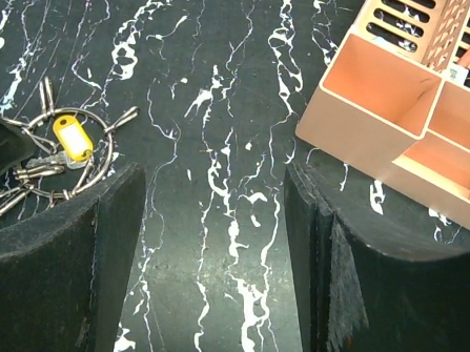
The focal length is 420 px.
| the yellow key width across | 2 centimeters |
